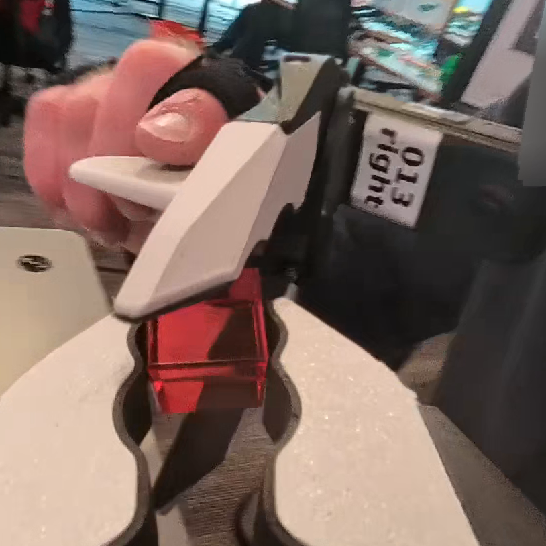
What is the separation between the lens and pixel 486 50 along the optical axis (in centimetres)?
73.0

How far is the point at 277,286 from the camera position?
7.41 inches

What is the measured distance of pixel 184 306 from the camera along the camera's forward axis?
107 millimetres

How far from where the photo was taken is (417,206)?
0.756 feet

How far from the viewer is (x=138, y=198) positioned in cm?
13.4

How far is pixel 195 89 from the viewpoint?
17.9cm

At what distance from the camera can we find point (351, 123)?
0.232 m

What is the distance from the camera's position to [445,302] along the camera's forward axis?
1.339 feet

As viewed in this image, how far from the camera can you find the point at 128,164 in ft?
0.499
